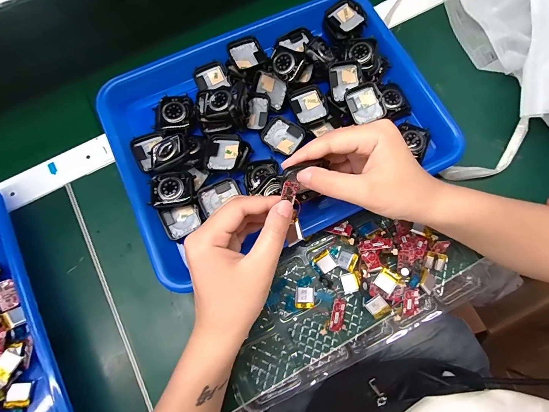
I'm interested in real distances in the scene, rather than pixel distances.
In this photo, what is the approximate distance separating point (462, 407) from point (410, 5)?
0.463 meters

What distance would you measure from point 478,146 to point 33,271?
1.644 feet

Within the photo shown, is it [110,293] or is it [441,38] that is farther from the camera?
[441,38]

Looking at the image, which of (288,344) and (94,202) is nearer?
(288,344)

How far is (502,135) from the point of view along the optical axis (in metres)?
0.327

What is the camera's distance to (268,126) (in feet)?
1.077

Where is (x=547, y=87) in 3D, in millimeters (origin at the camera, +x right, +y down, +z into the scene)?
(263, -114, 272)

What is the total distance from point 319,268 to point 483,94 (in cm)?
29.2

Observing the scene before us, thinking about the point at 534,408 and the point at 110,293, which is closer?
the point at 534,408

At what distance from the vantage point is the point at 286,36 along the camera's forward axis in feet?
1.177

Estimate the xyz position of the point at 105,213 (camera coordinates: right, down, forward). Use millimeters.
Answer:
(-187, 8, 353)

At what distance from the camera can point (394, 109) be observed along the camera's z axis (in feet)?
1.058

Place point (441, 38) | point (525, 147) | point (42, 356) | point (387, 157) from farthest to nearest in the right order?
point (441, 38) > point (525, 147) > point (42, 356) > point (387, 157)

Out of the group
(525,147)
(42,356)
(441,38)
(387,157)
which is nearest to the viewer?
(387,157)

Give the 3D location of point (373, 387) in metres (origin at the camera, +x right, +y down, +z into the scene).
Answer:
(0.120, 0.219, 0.356)

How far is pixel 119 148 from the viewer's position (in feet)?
1.031

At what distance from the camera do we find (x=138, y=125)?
34.4 cm

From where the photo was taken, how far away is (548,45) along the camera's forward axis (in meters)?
0.269

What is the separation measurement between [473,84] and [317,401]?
17.82 inches

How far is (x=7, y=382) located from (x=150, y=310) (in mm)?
133

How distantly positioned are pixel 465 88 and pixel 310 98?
20.5 cm

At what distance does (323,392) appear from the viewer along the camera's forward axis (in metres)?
0.406

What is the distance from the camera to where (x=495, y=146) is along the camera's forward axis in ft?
1.081
